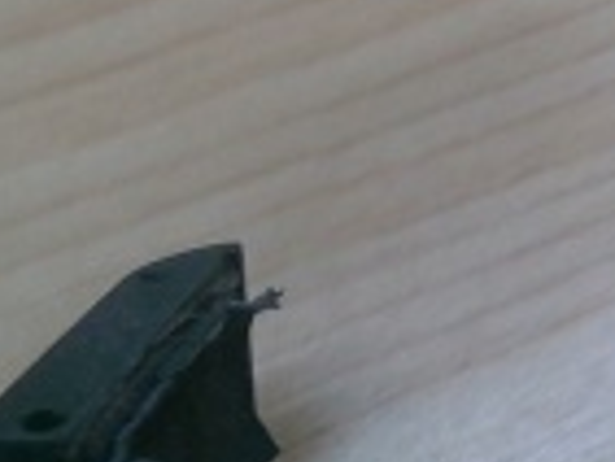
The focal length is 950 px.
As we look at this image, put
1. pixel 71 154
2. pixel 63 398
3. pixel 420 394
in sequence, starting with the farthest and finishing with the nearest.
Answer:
pixel 71 154 → pixel 420 394 → pixel 63 398

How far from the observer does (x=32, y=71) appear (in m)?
0.150

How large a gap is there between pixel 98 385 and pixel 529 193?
75mm

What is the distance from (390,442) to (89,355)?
49mm

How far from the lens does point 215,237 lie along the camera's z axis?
0.132m

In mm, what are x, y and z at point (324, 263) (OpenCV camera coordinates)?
(3, 4, 128)

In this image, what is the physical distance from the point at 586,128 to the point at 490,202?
0.019 m

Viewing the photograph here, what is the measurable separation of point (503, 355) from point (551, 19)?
5.7cm

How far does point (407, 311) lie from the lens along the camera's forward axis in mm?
123

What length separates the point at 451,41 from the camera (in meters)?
0.144

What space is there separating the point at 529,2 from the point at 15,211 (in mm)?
81

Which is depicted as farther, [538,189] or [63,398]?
[538,189]

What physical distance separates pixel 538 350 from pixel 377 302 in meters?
0.022

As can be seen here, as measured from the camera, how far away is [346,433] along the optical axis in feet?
0.383

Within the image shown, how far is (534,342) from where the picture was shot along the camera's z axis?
119mm

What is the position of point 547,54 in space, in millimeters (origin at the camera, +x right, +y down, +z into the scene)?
(37, -27, 141)

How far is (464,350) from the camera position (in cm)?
12.0

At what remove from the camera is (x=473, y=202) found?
13.0 cm

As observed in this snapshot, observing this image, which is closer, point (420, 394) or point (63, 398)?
point (63, 398)

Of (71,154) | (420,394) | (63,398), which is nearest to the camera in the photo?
(63,398)

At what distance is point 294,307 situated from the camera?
12.6 cm

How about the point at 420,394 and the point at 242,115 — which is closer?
the point at 420,394

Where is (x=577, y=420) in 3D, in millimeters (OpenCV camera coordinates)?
(33, 24, 113)
